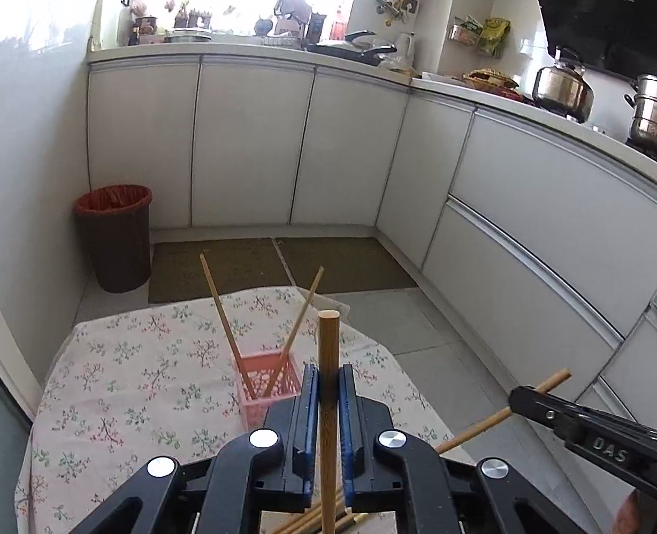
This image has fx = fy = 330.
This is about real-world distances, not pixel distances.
- distance between the spot at (321,31) and the spot at (247,361): 165 centimetres
- sensor-to-spot at (130,425) distance: 36 centimetres
- z offset the spot at (355,220) from the spot at (175,205): 33 centimetres
- Euclidean distance the spot at (130,425) to the spot at (408,362): 77 centimetres
- the spot at (436,289) behind the spot at (247,361) (depth): 79 centimetres
- viewer distance to the spot at (321,31): 138 centimetres
- the spot at (408,362) distance from lens: 93 centimetres
